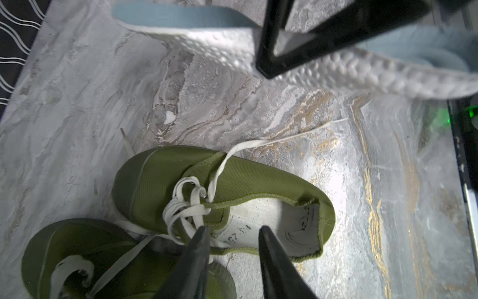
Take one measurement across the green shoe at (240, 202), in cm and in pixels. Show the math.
Actual size ≈ 21.5 cm
Edge pixels: (128, 220), (320, 190)
Apparent size = sqrt((320 - 128)^2 + (220 - 190)^2) = 194 px
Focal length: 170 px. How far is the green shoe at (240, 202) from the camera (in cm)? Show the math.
Depth = focal length * actual size / apparent size = 170 * 21.5 / 194 = 18.8 cm
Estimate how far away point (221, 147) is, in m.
0.243
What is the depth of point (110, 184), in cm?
24.5
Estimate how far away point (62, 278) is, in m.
0.134
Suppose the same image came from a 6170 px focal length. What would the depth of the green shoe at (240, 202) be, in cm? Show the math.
Depth = focal length * actual size / apparent size = 6170 * 21.5 / 194 = 683.8 cm
